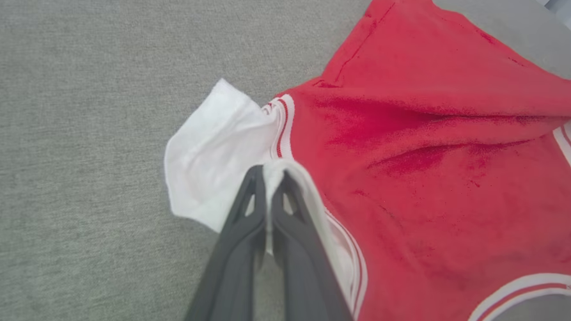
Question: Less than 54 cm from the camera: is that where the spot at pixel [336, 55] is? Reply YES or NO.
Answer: YES

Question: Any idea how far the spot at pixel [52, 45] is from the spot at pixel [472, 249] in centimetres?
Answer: approximately 31.9 cm

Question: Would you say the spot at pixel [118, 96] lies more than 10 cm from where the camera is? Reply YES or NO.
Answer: YES

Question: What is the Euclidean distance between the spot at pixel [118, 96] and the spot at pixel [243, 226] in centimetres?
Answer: approximately 16.3 cm

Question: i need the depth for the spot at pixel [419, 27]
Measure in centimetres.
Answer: approximately 31.9 cm

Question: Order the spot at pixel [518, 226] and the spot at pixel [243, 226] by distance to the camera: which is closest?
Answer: the spot at pixel [243, 226]

